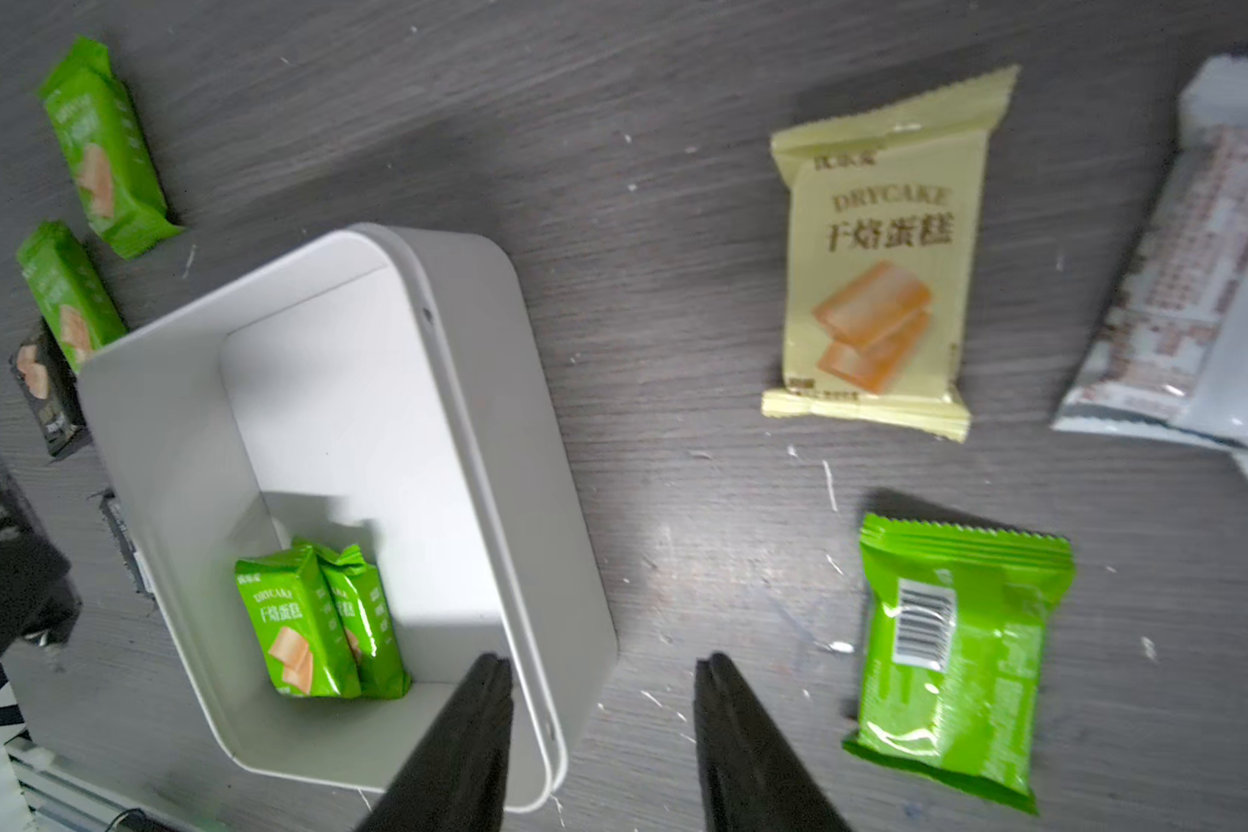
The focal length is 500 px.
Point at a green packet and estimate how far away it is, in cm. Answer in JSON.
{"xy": [968, 588], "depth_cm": 14.6}
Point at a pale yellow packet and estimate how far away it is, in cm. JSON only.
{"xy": [884, 172], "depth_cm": 12.9}
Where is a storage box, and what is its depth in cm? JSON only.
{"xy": [331, 404], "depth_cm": 22.9}
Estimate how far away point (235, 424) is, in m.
0.247
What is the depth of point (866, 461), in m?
0.159
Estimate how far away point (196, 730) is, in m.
0.371
